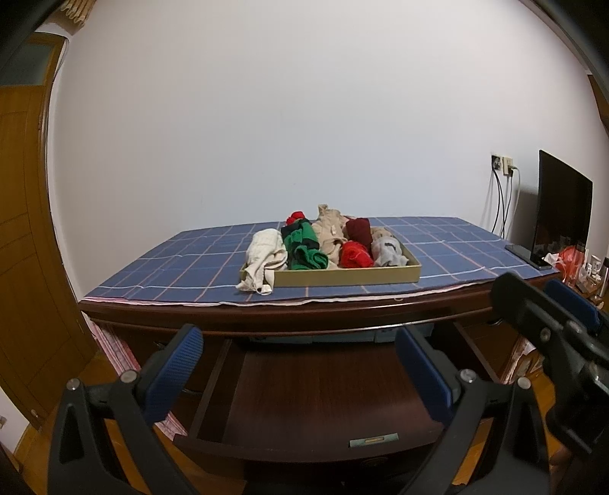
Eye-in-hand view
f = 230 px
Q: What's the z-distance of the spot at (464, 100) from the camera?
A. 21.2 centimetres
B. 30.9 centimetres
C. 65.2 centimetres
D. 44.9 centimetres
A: C
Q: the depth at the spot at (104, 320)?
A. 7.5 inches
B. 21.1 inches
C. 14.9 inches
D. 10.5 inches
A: C
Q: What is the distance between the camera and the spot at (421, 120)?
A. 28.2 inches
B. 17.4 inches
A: A
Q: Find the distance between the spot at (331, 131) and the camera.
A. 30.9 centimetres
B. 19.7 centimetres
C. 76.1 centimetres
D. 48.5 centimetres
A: C
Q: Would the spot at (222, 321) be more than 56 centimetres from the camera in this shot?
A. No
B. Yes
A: A
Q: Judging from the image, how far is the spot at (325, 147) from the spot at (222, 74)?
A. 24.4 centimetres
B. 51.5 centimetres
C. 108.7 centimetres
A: B
